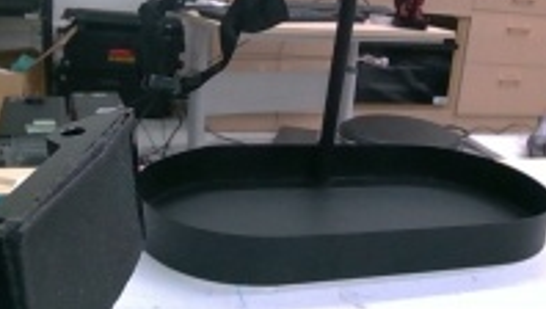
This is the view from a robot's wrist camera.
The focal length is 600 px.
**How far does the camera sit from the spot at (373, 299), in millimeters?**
Depth: 323 millimeters.

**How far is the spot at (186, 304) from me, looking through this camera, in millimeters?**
It's roughly 304 millimeters from the lens.

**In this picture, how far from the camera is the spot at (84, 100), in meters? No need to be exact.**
It's about 1.87 meters away.

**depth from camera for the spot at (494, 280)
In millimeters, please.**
353 millimeters or so.

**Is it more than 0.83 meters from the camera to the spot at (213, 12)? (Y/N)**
Y.

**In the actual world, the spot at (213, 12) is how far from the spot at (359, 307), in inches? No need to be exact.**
Best guess: 54 inches.

